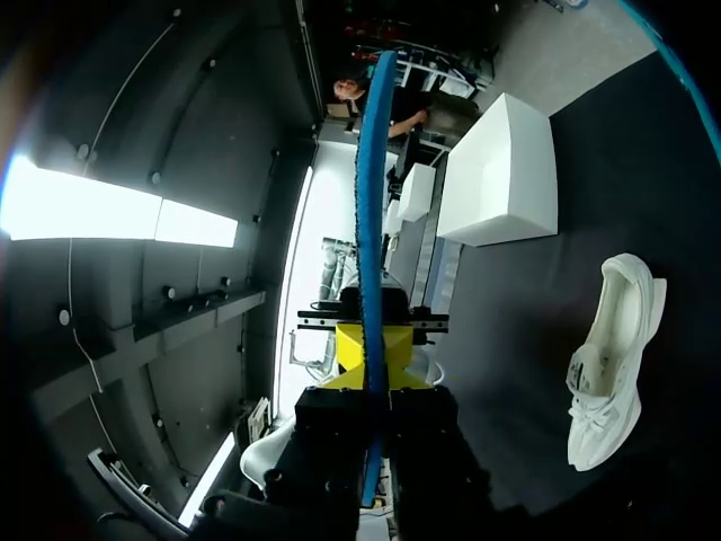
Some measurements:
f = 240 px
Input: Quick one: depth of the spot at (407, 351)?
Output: 138 millimetres
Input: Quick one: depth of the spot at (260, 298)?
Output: 4493 millimetres
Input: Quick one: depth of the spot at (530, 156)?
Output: 349 millimetres
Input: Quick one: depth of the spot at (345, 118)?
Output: 4325 millimetres
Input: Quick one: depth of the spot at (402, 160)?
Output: 3324 millimetres
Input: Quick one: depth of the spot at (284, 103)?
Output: 3259 millimetres
